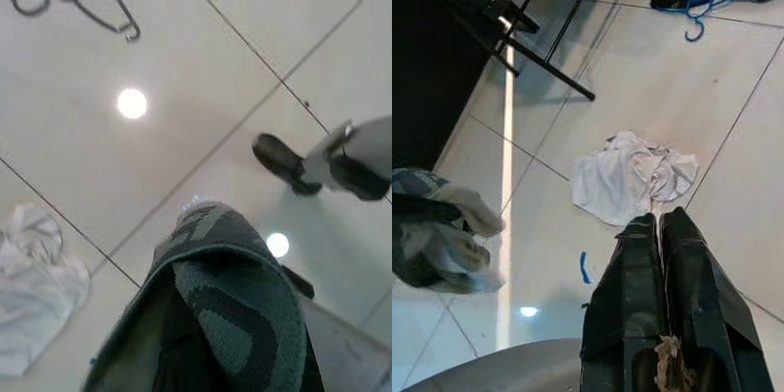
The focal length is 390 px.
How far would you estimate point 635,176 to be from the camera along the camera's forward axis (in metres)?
0.893

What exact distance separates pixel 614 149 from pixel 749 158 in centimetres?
32.5

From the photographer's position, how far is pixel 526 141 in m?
1.282

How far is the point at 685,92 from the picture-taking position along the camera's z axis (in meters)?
0.929

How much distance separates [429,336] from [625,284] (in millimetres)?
1411

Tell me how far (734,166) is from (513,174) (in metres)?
0.726

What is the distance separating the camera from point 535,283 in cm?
107.8

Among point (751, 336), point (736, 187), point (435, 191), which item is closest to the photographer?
point (751, 336)

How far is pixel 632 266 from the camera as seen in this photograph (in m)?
0.075

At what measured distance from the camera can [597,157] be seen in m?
0.976

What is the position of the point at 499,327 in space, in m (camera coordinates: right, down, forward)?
(-0.246, 0.368, 1.123)

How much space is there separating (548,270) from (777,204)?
0.608 meters

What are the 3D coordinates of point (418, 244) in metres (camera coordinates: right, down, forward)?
(-0.160, 0.046, 0.382)

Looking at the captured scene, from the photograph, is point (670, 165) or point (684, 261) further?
point (670, 165)

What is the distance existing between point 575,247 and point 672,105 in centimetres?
43.9

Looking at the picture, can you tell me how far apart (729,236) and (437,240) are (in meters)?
0.575

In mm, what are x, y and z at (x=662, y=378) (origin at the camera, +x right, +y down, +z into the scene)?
(12, 29, 62)

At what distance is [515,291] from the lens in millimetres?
1120

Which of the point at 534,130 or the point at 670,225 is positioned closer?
the point at 670,225

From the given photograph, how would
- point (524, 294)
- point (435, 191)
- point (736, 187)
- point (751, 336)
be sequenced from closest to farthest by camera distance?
point (751, 336), point (435, 191), point (736, 187), point (524, 294)

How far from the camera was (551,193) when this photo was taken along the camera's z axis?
1.135 m

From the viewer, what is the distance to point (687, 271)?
0.072 m
